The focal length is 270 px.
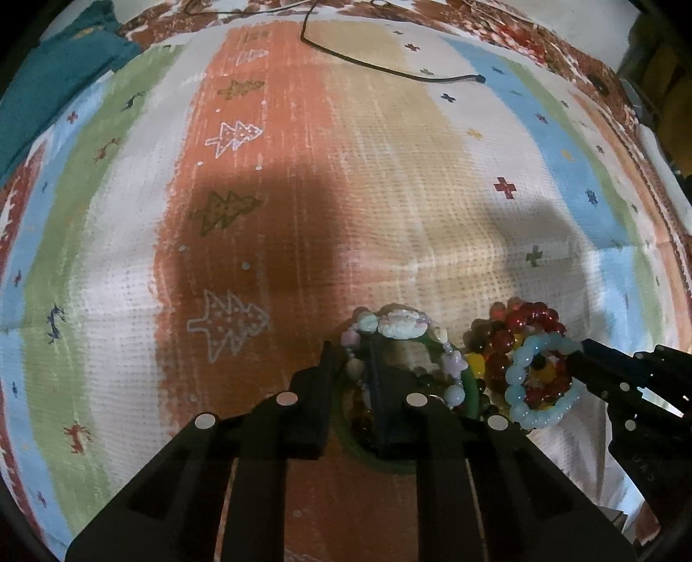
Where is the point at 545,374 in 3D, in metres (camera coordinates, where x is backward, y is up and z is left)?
(-0.130, -0.057, -0.125)

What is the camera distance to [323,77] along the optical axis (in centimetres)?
18.4

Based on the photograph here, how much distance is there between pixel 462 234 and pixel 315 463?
5.86 inches

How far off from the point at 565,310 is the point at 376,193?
0.15m

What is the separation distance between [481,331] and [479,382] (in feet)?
0.09

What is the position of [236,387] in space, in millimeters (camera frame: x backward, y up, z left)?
(-111, -48, 54)

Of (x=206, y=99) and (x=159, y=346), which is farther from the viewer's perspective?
(x=206, y=99)

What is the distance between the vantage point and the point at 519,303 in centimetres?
14.0

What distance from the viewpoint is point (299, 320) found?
12.6 centimetres

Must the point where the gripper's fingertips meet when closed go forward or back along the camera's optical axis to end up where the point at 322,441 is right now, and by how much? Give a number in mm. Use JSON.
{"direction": "back", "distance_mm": 66}

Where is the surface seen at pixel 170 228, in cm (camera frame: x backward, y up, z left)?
(-12.7, 3.3, 10.5)

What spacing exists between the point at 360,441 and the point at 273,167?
160 millimetres

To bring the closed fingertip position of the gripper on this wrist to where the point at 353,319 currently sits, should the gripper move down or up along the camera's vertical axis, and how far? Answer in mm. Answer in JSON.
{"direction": "up", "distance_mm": 18}

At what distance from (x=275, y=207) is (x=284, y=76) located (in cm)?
15.2

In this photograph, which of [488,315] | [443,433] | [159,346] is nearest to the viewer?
[443,433]

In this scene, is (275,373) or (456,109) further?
(456,109)

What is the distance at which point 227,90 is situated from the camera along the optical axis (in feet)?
0.55

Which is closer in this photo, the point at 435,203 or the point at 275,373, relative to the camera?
the point at 275,373

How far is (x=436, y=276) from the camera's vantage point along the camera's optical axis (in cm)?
14.0

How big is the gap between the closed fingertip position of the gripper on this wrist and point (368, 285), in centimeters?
3.6

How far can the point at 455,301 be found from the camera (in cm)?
13.8

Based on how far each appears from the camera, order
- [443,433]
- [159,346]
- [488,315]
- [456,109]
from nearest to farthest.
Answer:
[443,433] → [159,346] → [488,315] → [456,109]

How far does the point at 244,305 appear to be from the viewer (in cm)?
12.3

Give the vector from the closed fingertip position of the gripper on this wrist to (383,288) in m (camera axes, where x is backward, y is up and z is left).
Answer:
(-0.005, 0.033, -0.017)

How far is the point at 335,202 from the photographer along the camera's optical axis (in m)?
0.14

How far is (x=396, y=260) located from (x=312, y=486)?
124 mm

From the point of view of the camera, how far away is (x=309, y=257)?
13.2cm
